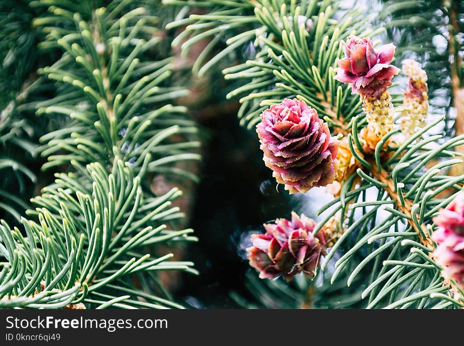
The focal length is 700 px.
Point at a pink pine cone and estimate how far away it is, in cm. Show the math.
Location: (297, 146)
Endpoints: (276, 105), (317, 185)
Size in the image = sqrt((317 - 276)**2 + (185 - 105)**2) = 90 px
Actual size ~ 2.8 cm
Depth = focal length * actual size / size in the image = 700 * 2.8 / 90 = 21.8 cm
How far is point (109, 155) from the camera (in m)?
0.284
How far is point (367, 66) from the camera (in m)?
0.219
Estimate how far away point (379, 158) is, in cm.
23.0
